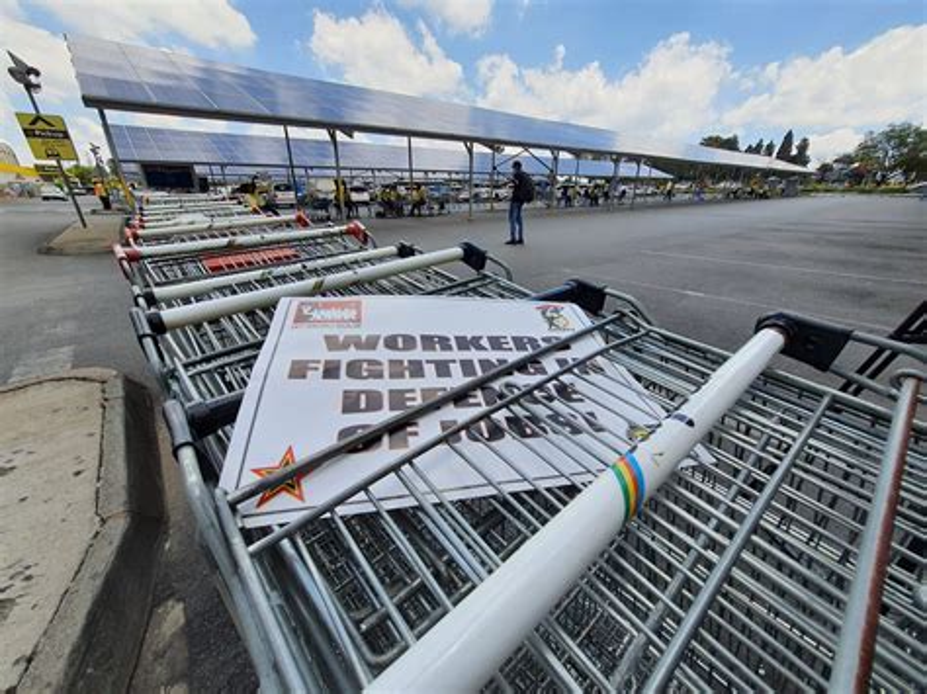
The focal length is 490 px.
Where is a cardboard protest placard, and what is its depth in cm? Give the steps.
Location: (409, 370)
Opposite edges: (241, 413), (640, 386)
Size in the image = √((640 - 241)² + (413 - 386)²) = 400 px
True size ≈ 49.0 cm
Depth = focal length × true size / size in the image = 490 × 49.0 / 400 = 60.0 cm
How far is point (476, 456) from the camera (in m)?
0.53
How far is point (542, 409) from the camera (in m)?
0.60
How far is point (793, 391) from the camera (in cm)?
63.3
